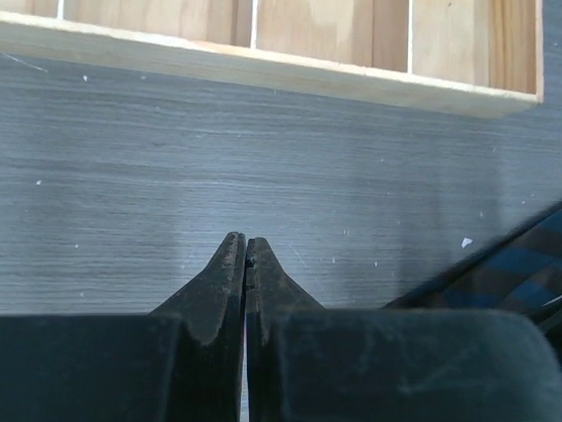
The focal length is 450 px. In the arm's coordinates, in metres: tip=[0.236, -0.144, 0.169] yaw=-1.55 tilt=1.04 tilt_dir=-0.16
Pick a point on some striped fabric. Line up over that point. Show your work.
Striped fabric: at (548, 258)
Where the gripper would land: (180, 251)
Gap right in the picture ~ 0.297 m
Gap up in the picture ~ -0.006 m
Picture right, in the arm's axes = (cos(yaw), sin(yaw)) = (cos(-1.55), sin(-1.55)) = (0.021, -1.000)
Picture up, in the arm's axes = (-sin(yaw), cos(yaw)) = (1.000, 0.021)
Move = gap right * picture right + gap up * picture up = 0.297 * (0.021, -1.000) + (-0.006) * (1.000, 0.021) = (0.000, -0.297) m
Goal = tip + move = (0.236, -0.144) + (0.000, -0.297) = (0.236, -0.441) m
Distance to move = sqrt(0.000**2 + (-0.297)**2) = 0.297 m
Lined up already (within 0.02 m)? 0.297 >= 0.02, so no
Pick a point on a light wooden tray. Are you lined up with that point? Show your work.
Light wooden tray: at (398, 24)
Where the gripper would land: (180, 251)
Gap right in the picture ~ 0.142 m
Gap up in the picture ~ 0.156 m
Picture right, in the arm's axes = (cos(yaw), sin(yaw)) = (cos(-1.55), sin(-1.55)) = (0.021, -1.000)
Picture up, in the arm's axes = (-sin(yaw), cos(yaw)) = (1.000, 0.021)
Move = gap right * picture right + gap up * picture up = 0.142 * (0.021, -1.000) + 0.156 * (1.000, 0.021) = (0.159, -0.139) m
Goal = tip + move = (0.236, -0.144) + (0.159, -0.139) = (0.395, -0.283) m
Distance to move = sqrt(0.159**2 + (-0.139)**2) = 0.211 m
Lined up (within 0.02 m)? 0.211 >= 0.02, so no
